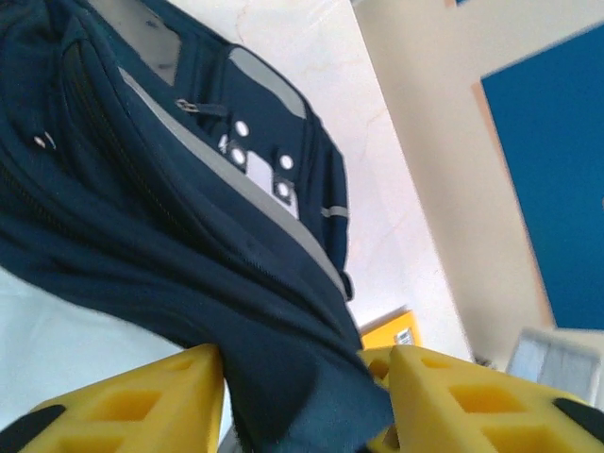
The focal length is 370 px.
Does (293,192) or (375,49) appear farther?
(375,49)

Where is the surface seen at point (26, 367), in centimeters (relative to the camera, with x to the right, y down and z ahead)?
(-20.4, 10.5, 27.1)

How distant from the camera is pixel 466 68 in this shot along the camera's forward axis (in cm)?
56.2

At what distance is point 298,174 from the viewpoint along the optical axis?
1.363 feet

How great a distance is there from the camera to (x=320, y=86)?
519 millimetres

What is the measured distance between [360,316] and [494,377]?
43.7 centimetres

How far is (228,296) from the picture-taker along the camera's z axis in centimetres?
10.4

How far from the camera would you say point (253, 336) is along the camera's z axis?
3.66 inches

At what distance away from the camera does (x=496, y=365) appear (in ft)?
2.278

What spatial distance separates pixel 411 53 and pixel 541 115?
224 millimetres

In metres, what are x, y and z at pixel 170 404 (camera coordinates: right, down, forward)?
(-0.023, 0.031, 0.064)

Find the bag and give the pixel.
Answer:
[189,188]

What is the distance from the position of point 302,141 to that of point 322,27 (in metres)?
0.227

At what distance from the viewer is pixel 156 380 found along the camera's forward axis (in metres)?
0.073

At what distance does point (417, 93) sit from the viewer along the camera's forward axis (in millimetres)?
626

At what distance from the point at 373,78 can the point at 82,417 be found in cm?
62.4

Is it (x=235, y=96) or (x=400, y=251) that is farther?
(x=400, y=251)
